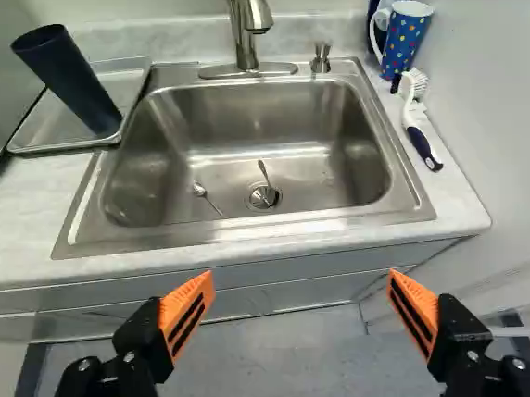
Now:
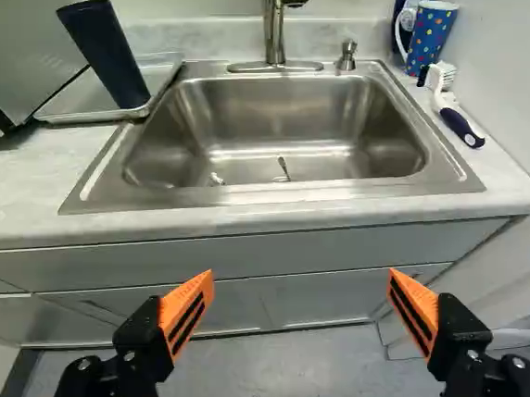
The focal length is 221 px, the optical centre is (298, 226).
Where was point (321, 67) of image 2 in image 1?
[296, 69]
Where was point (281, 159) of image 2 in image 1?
[260, 163]
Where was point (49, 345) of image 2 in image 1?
[55, 340]
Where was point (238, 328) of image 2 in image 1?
[231, 316]
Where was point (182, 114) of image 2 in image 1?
[155, 124]
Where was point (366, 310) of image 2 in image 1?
[349, 295]
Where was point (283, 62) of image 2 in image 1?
[256, 66]
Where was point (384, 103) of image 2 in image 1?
[358, 111]
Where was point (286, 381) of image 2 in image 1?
[278, 357]
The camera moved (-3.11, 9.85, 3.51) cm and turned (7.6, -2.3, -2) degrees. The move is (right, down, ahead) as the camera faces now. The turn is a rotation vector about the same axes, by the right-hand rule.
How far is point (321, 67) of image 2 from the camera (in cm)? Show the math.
Same point in image 1: (296, 69)
Lens distortion: small
Corrected for the turn = (296, 69) rotated by (-7.6, 2.3, 2) degrees = (309, 110)
Parallax in y = 110 - 67 = 43 px
Pixels from centre = 110 - 226 = -116 px
Depth = (focal length · move down - pixels from centre · move ahead) / parallax = (221 · 9.85 - (-116) · 3.51) / 43 = (2176.85 - (-407.16)) / 43 = 2584.01 / 43 = 60.1 cm
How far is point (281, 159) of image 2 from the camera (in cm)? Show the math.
Same point in image 1: (260, 163)
Lens distortion: small
Corrected for the turn = (260, 163) rotated by (-7.6, 2.3, 2) degrees = (272, 193)
Parallax in y = 193 - 159 = 34 px
Pixels from centre = 193 - 226 = -33 px
Depth = (focal length · move down - pixels from centre · move ahead) / parallax = (221 · 9.85 - (-33) · 3.51) / 34 = (2176.85 - (-115.83)) / 34 = 2292.68 / 34 = 67.4 cm
